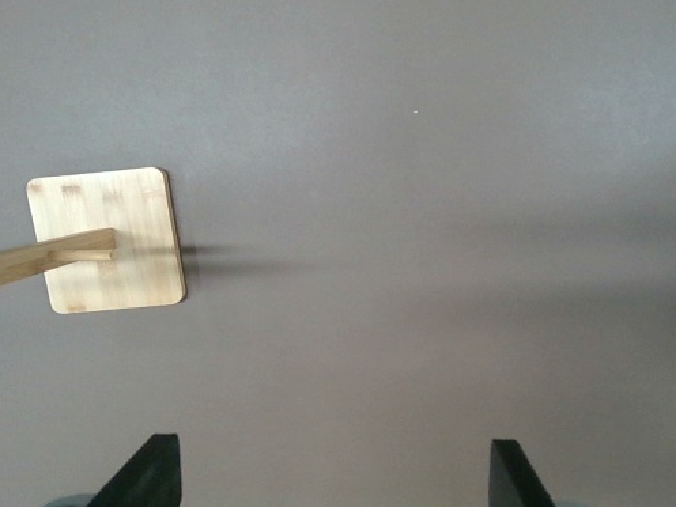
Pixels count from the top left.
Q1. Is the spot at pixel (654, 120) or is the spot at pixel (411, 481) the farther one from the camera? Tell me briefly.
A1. That would be the spot at pixel (411, 481).

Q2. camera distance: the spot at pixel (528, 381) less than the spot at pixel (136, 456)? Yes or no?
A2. No.

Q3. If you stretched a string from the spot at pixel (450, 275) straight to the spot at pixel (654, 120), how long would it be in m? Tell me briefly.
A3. Looks like 0.286 meters.

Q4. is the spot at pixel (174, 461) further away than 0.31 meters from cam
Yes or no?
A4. No.

